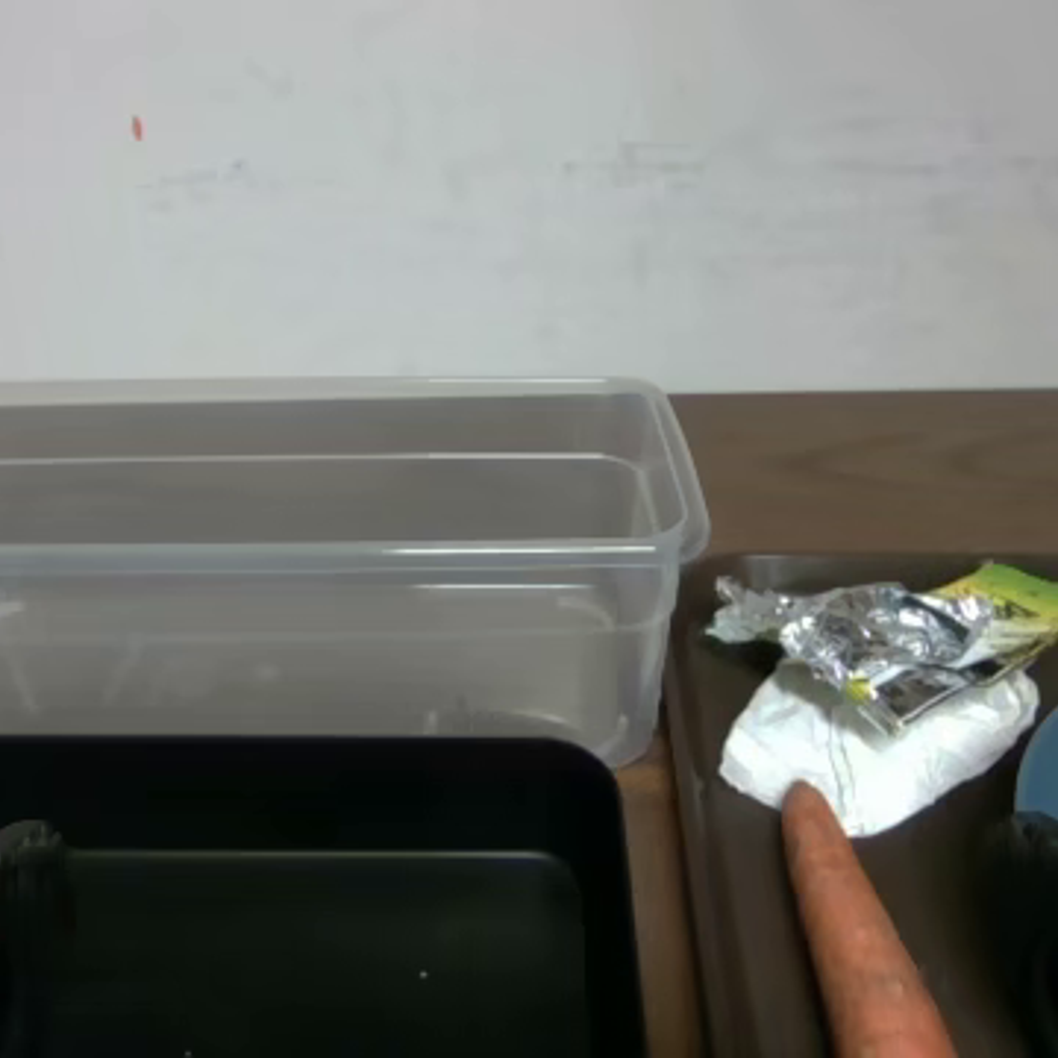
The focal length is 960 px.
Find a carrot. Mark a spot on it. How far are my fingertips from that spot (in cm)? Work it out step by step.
Where the fingertips would meet: at (521, 867), depth: about 9.5 cm
Carrot: at (880, 1003), depth: about 23.1 cm
Ahead = object depth - fingertip depth = 23.1 - 9.5 = 13.6 cm
Right of the fingertips: about 8.6 cm
Down from the fingertips: about 8.2 cm
Distance = sqrt(ahead^2 + right^2 + down^2) = sqrt(13.6^2 + 8.6^2 + 8.2^2) = 18.1 cm
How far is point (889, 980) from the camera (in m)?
0.236
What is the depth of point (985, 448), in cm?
55.6
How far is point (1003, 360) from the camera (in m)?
0.623
